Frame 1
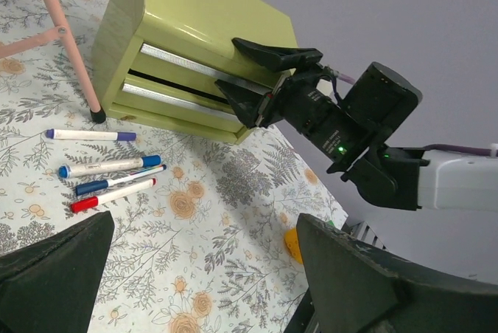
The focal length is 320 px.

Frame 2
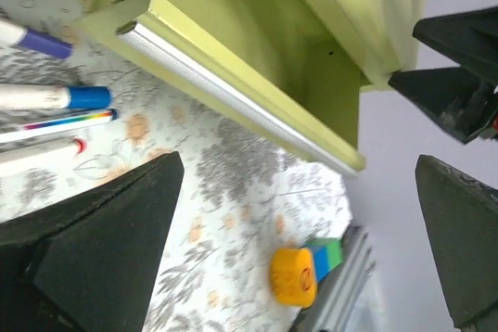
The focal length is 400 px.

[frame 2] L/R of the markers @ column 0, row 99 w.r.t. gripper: Left
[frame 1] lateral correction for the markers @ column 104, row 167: Left
